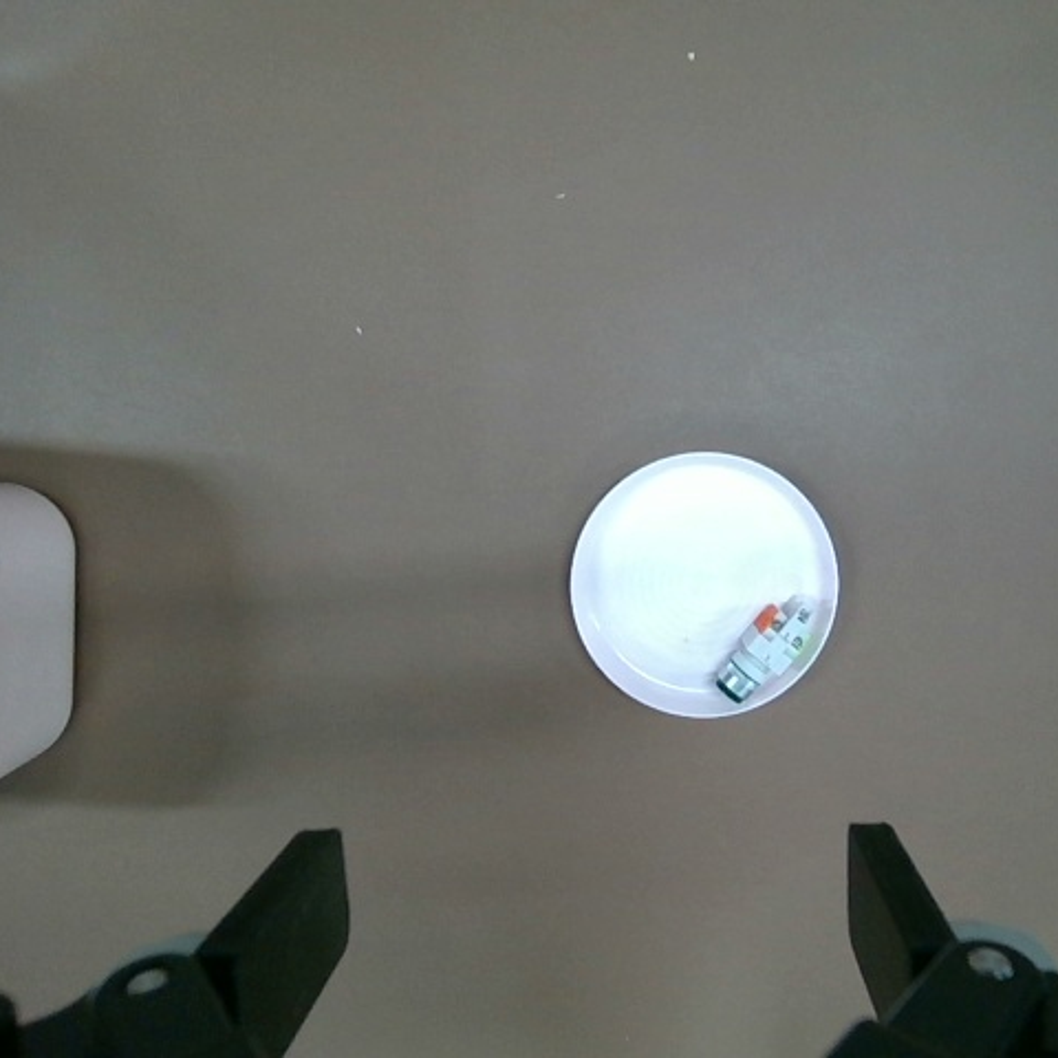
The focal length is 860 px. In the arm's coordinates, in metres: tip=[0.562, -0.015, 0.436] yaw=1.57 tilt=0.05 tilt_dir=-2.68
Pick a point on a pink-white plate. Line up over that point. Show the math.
Pink-white plate: pixel (671, 576)
Spot straight below the gripper: (645, 571)
Gap right in the image ≈ 0.018 m
Gap up in the image ≈ -0.004 m
Image right, in the arm's axes = (cos(yaw), sin(yaw)) = (cos(1.57), sin(1.57)) = (0.001, 1.000)
Image up, in the arm's axes = (-sin(yaw), cos(yaw)) = (-1.000, 0.001)
Move = gap right × image right + gap up × image up = 0.018 × (0.001, 1.000) + (-0.004) × (-1.000, 0.001) = (0.004, 0.018) m
Goal = tip + move = (0.562, -0.015) + (0.004, 0.018) = (0.566, 0.003) m
Length of the move = √(0.004² + 0.018²) = 0.018 m
Lined up before the move (within 0.02 m)? 0.018 < 0.02, so yes
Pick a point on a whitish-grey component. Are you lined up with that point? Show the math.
Whitish-grey component: pixel (763, 651)
Spot straight below the gripper: (645, 571)
Gap right in the image ≈ 0.080 m
Gap up in the image ≈ -0.053 m
Image right, in the arm's axes = (cos(yaw), sin(yaw)) = (cos(1.57), sin(1.57)) = (0.001, 1.000)
Image up, in the arm's axes = (-sin(yaw), cos(yaw)) = (-1.000, 0.001)
Move = gap right × image right + gap up × image up = 0.080 × (0.001, 1.000) + (-0.053) × (-1.000, 0.001) = (0.053, 0.080) m
Goal = tip + move = (0.562, -0.015) + (0.053, 0.080) = (0.615, 0.065) m
Length of the move = √(0.053² + 0.080²) = 0.096 m
Lined up (within 0.02 m)? 0.096 ≥ 0.02, so no
